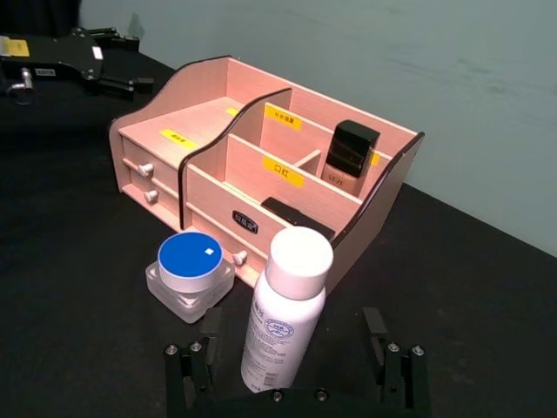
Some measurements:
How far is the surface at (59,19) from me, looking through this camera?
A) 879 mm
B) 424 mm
A) 879 mm
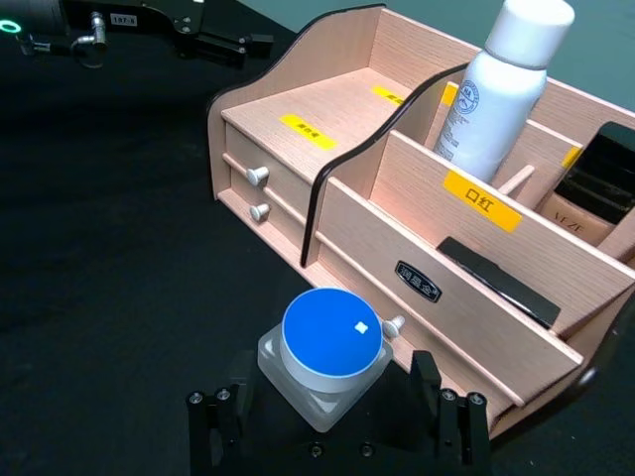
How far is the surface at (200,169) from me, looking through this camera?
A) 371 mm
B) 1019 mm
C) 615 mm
A) 371 mm
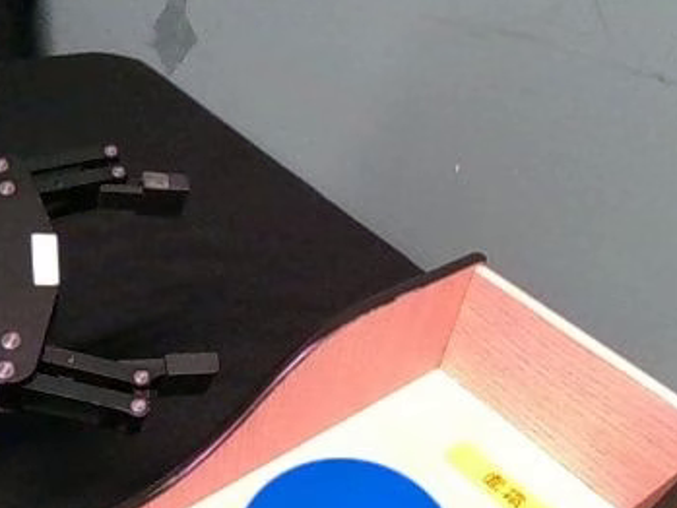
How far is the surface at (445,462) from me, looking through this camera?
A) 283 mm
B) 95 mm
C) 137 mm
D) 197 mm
A) 283 mm
